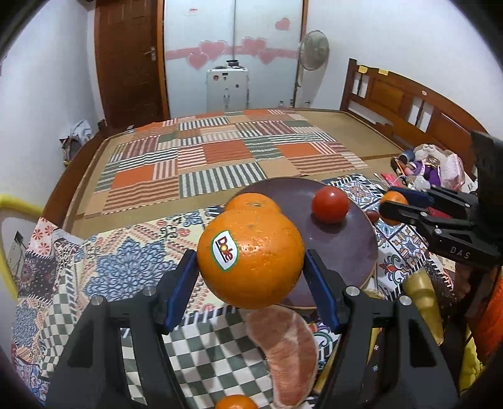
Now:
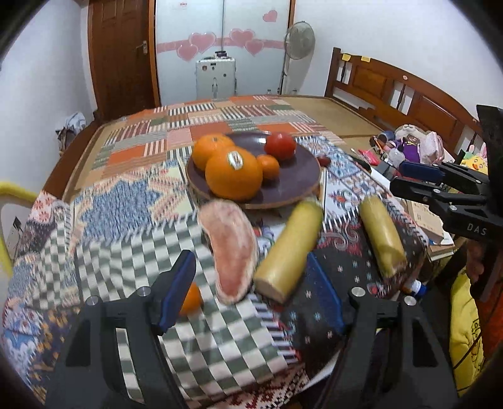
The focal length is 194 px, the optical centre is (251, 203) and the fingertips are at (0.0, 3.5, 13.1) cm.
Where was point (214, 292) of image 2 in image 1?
[271, 401]
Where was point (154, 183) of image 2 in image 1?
[172, 249]
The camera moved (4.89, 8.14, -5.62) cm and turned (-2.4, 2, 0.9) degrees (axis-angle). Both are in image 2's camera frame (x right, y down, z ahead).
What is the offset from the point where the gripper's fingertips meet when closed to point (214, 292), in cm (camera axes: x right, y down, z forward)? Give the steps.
In image 1: (271, 401)
Lens distortion: too large to triangulate
Depth ≈ 16.3 cm
Right of the camera ≈ -3.5 cm
Down from the camera ≈ 8.3 cm
From the fingertips = (right, down, depth) − fingertips = (-3.5, 8.3, 16.3) − (0.0, 3.5, 13.1) = (-3.5, 4.8, 3.2) cm
Is that point where the fingertips would close? no
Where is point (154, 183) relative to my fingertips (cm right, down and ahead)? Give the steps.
In image 1: (172, 249)
Lens distortion: too large to triangulate
Depth ≈ 27.5 cm
Right of the camera ≈ -15.3 cm
Down from the camera ≈ -3.1 cm
From the fingertips = (right, down, depth) − fingertips = (-15.3, -3.1, 27.5) − (0.0, 3.5, 13.1) = (-15.3, -6.6, 14.4) cm
Is that point where the fingertips would close? no
